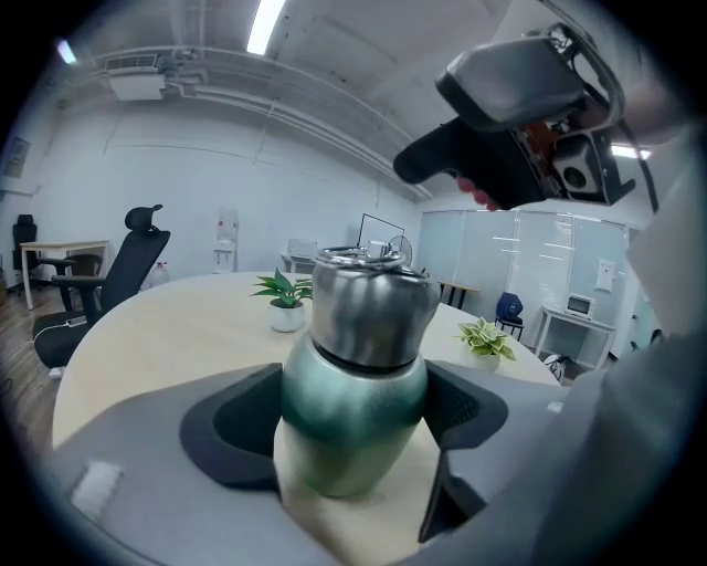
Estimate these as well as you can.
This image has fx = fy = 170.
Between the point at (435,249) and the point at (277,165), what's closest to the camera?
The point at (277,165)
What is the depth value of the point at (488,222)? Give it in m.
2.66 metres
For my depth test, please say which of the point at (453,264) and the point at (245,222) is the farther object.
The point at (453,264)
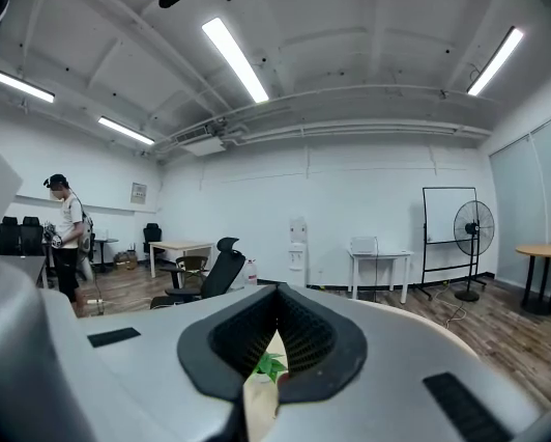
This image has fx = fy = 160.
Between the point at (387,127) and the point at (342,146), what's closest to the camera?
The point at (387,127)
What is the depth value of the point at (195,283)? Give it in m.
2.67 metres
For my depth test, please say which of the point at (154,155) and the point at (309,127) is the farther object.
The point at (154,155)
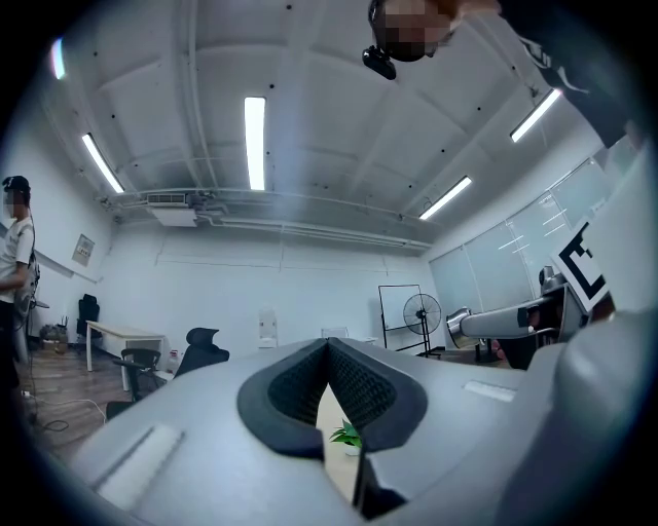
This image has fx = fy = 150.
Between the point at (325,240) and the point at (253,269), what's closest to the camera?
The point at (253,269)
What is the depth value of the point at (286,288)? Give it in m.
2.69 metres
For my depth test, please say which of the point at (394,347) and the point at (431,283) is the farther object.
The point at (431,283)
